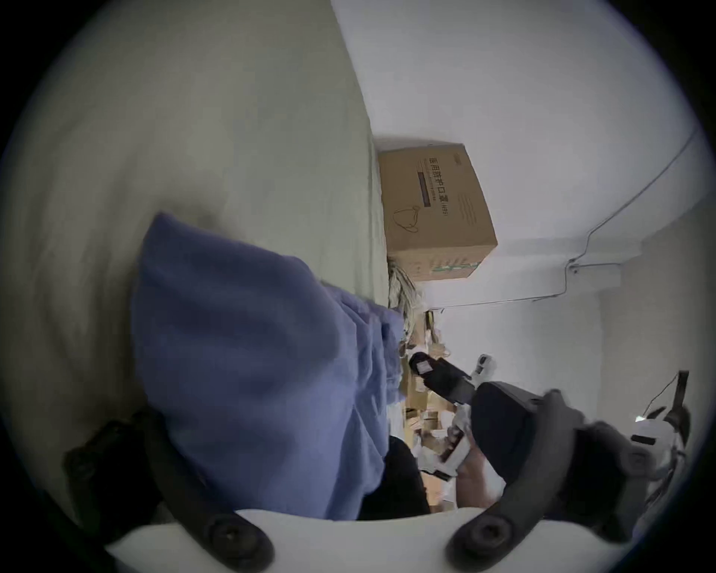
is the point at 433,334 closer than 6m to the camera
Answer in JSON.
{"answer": true}
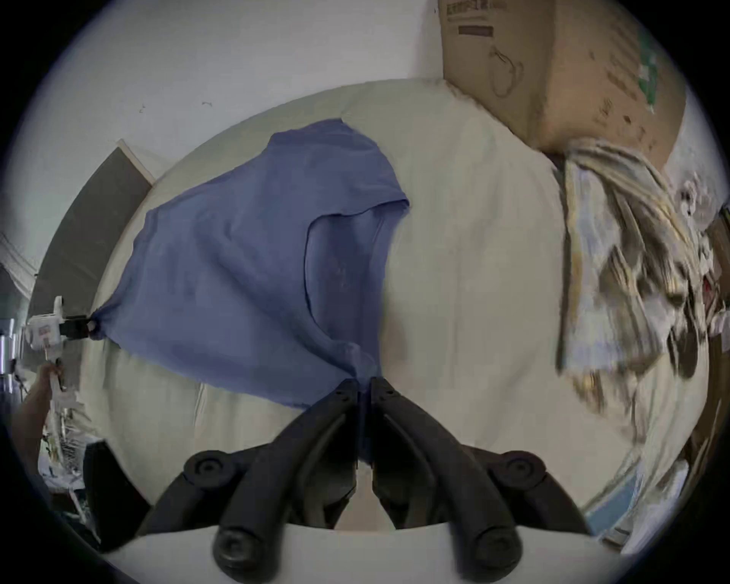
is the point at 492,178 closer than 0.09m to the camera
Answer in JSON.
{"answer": false}
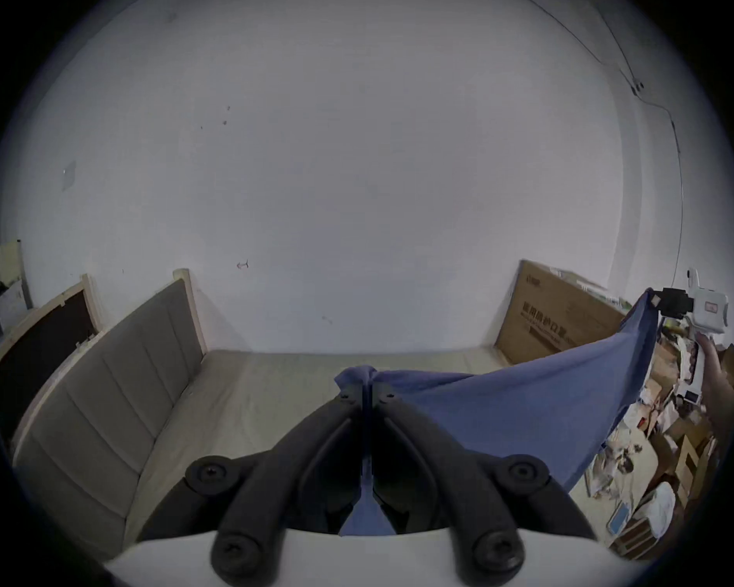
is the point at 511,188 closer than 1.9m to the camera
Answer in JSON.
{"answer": true}
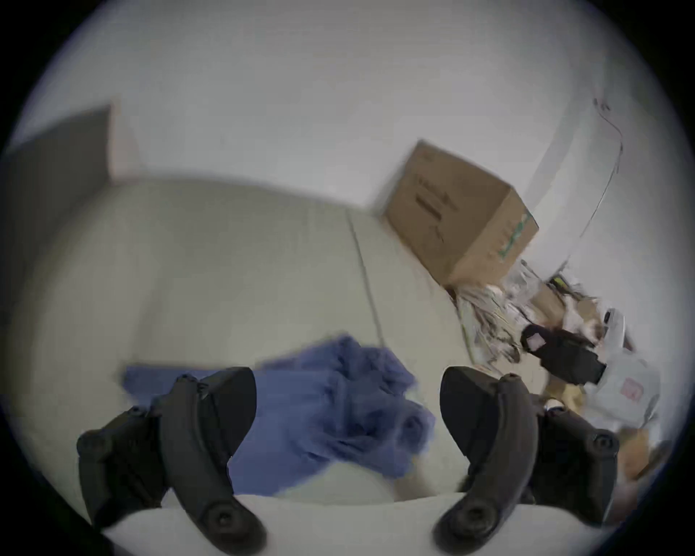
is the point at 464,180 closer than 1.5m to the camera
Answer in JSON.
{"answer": true}
